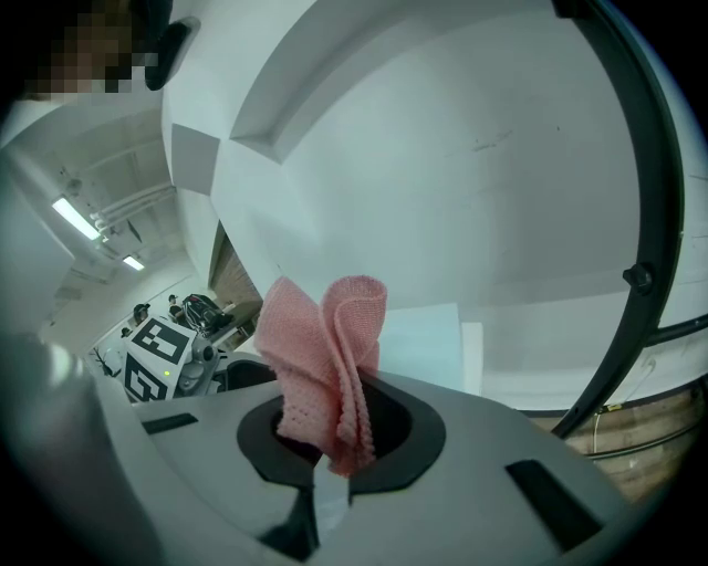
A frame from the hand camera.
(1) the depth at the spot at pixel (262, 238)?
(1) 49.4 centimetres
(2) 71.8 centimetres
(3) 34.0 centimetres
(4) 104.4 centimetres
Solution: 1
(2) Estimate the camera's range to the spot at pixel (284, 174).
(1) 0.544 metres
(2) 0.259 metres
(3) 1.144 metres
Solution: 1
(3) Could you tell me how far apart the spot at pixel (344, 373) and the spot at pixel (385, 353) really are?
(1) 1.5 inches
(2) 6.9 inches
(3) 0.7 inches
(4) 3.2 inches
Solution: 2
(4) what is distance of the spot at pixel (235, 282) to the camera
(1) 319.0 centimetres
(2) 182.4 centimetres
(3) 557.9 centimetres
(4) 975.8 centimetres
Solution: 2
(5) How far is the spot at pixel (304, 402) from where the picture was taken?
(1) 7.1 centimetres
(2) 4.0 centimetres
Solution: 1
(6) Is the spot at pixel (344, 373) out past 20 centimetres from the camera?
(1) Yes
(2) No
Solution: 2
